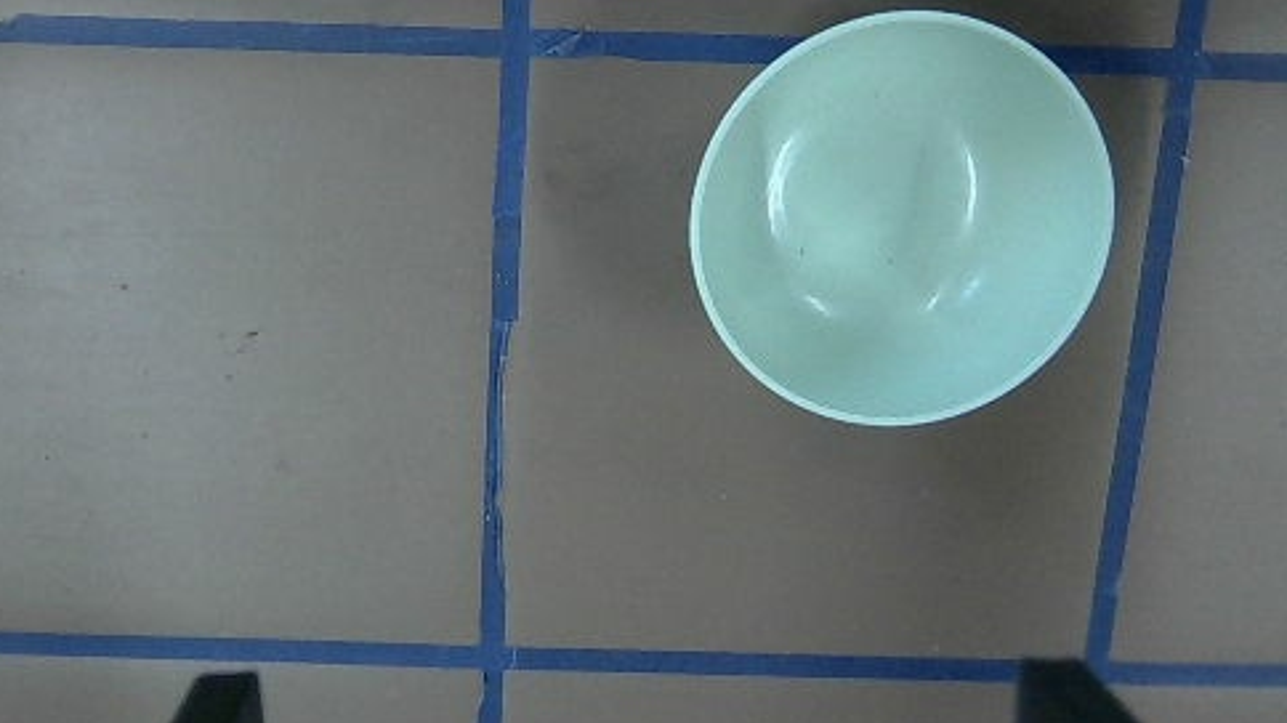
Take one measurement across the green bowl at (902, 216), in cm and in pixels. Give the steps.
Actual span ≈ 13.6 cm
Edge pixels: (748, 373), (1055, 67)
Span in pixels = √((1055 − 748)² + (373 − 67)²) = 433 px
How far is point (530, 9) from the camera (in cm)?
43.6
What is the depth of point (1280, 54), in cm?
43.9
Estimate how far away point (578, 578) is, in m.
0.483
